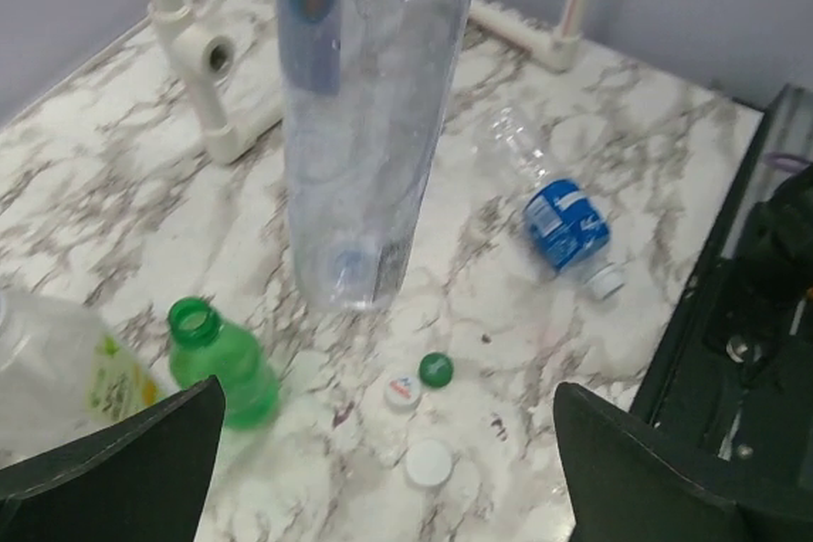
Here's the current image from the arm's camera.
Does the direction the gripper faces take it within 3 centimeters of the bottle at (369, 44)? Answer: no
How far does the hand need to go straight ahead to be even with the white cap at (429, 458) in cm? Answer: approx. 12.6 centimeters
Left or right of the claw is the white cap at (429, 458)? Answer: right
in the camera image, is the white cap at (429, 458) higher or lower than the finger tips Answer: lower
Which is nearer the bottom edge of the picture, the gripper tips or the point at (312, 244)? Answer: the gripper tips
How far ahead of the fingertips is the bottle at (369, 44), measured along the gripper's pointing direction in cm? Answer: approx. 7.7 centimeters
